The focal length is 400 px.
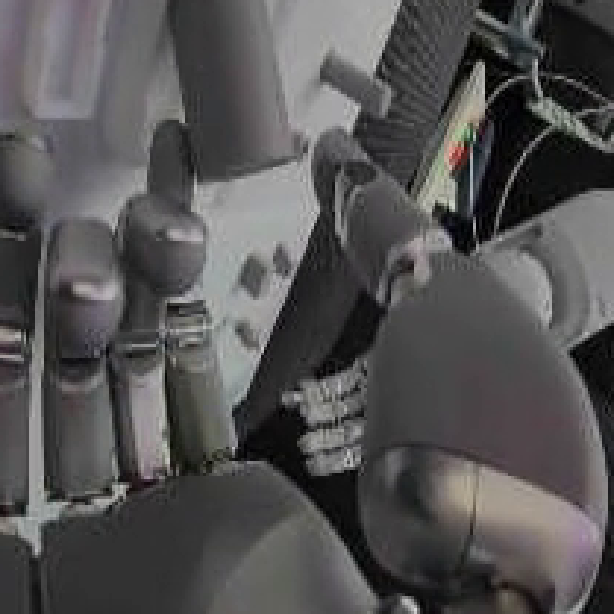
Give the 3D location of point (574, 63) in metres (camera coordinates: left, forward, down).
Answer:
(-0.795, 0.924, -0.520)

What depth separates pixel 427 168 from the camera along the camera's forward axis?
127.9cm

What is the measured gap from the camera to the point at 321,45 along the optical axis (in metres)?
0.204

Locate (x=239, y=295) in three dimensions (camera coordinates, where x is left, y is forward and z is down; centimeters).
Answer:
(4.8, 28.0, -0.6)

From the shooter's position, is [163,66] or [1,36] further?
[163,66]

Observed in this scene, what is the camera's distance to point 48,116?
88 millimetres

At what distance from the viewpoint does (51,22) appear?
7.5cm

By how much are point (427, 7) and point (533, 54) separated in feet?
2.661

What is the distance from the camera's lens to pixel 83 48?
0.089 meters

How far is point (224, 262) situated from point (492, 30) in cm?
113.3

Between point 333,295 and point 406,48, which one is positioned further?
point 333,295

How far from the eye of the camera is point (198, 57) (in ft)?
0.346

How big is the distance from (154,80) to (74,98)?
0.122 ft

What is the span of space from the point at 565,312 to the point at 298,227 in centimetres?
25.3

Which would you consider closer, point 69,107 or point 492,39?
point 69,107

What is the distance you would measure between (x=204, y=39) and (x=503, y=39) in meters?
1.193

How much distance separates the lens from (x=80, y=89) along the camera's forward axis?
0.310 feet

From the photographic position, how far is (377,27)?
0.259 meters

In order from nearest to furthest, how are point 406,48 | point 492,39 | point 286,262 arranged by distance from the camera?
point 286,262 → point 406,48 → point 492,39

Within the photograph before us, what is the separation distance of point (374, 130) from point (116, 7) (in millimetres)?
301

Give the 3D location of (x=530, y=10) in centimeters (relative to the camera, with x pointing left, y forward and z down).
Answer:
(-66.1, 90.5, -63.4)

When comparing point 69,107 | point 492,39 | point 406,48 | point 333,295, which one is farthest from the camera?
point 492,39

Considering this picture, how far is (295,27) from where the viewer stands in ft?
0.573
